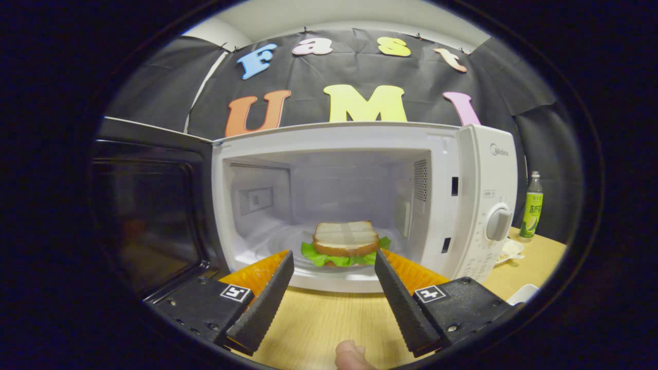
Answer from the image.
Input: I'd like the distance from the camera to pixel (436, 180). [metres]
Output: 0.153 metres.
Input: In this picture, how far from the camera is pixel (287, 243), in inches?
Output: 11.8 inches.
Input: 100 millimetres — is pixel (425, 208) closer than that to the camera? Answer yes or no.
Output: No.
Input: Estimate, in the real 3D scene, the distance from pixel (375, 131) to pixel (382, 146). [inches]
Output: 0.8 inches.
